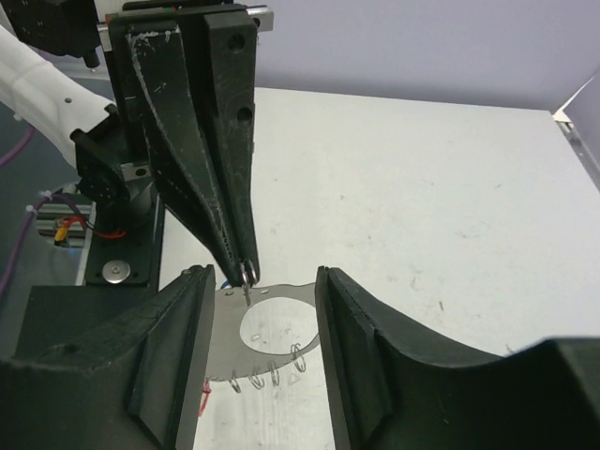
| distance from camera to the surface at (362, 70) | 70 cm |
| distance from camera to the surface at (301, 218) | 55 cm |
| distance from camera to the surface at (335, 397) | 13 cm |
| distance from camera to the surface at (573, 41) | 70 cm |
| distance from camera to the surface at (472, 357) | 7 cm |
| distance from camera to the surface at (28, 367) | 4 cm |
